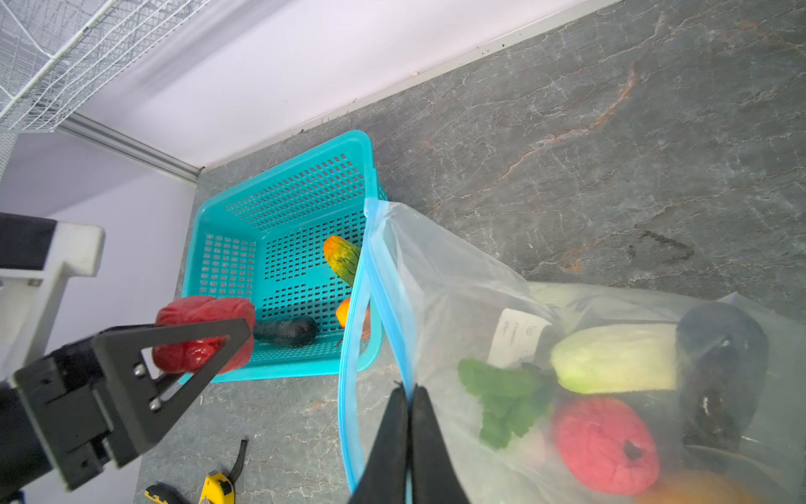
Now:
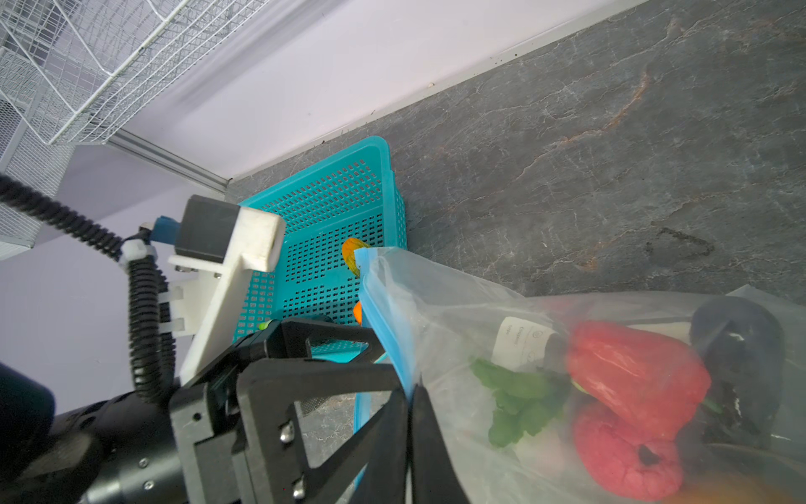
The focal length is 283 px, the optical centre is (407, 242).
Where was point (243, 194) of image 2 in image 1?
[217, 184]
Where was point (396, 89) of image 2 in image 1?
[378, 77]
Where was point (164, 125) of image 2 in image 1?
[124, 109]
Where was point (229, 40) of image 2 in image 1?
[193, 20]
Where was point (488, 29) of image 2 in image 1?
[475, 17]
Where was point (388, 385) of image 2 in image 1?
moved
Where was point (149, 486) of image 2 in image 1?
out of view
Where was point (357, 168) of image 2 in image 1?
[339, 163]
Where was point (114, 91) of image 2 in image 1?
[58, 75]
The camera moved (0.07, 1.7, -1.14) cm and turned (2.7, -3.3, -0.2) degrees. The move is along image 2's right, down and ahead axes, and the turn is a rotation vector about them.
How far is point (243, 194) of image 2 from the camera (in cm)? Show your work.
Same point in image 1: (217, 184)
Lens distortion: small
Corrected for the turn = (217, 184) rotated by (-2.7, 3.3, 0.2) degrees = (241, 199)
Parallax in y = 199 − 194 = 5 px, too small to triangulate
Depth by eye ≈ 71.7 cm
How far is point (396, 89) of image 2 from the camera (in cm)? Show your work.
Same point in image 1: (378, 77)
Lens distortion: small, but non-square pixels can throw off triangulation
Depth by eye ≈ 52.6 cm
